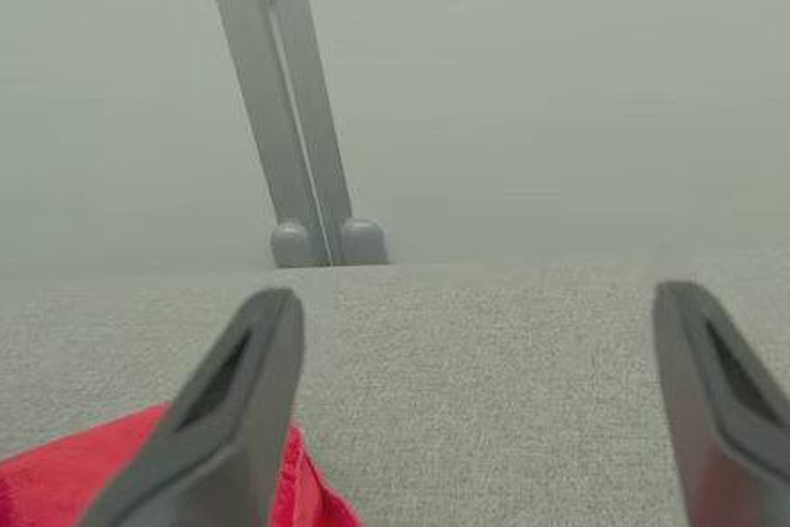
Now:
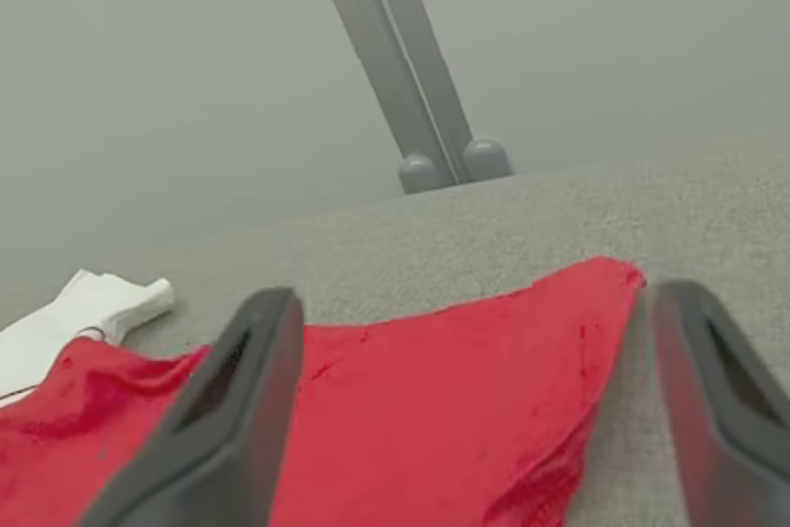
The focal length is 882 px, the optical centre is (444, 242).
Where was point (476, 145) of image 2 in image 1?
[354, 223]
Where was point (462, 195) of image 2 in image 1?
[347, 278]
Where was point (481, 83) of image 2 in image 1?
[367, 161]
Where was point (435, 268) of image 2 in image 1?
[318, 351]
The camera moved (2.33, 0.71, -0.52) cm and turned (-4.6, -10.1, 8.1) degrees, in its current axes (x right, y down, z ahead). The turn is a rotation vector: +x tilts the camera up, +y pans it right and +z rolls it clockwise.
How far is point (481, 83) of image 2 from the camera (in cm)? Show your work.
Same point in image 1: (367, 161)
Lens distortion: small
Without the rotation = (367, 161) rotated by (4.6, 10.1, -8.1) degrees = (507, 90)
Parallax in x = 507 - 481 = 26 px
Pixels from centre = 507 - 444 = 63 px
Depth = (focal length · move right - pixels from centre · move ahead) / parallax = (882 · 2.33 - 63 · (-0.52)) / 26 = (2055.06 - (-32.76)) / 26 = 2087.82 / 26 = 80.3 cm
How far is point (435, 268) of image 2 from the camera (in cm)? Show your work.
Same point in image 1: (318, 351)
Lens distortion: small
Without the rotation = (318, 351) rotated by (4.6, 10.1, -8.1) degrees = (486, 285)
Parallax in x = 486 - 435 = 51 px
Pixels from centre = 486 - 444 = 42 px
Depth = (focal length · move right - pixels from centre · move ahead) / parallax = (882 · 2.33 - 42 · (-0.52)) / 51 = (2055.06 - (-21.84)) / 51 = 2076.9 / 51 = 40.7 cm
